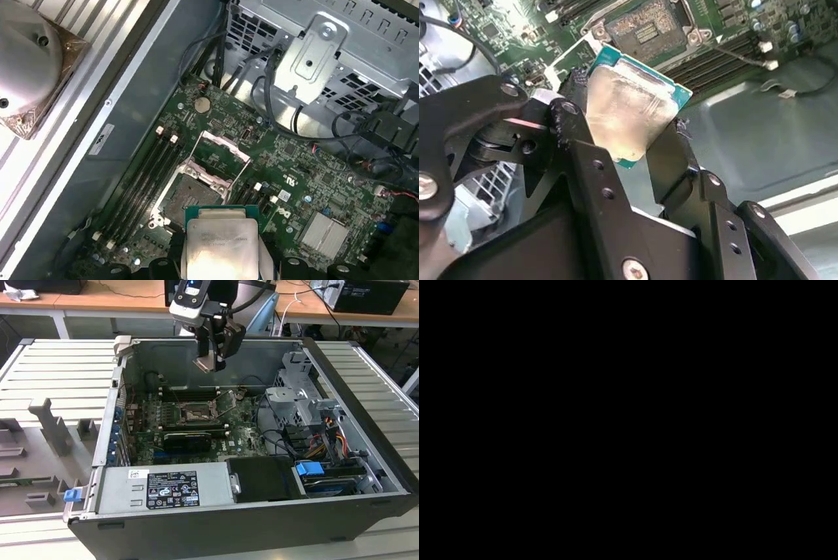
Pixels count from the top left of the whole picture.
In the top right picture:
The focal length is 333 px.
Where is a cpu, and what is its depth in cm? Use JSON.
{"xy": [630, 111], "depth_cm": 14.5}
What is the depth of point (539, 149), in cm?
10.8
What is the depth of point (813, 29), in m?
0.293
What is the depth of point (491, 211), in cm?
32.6
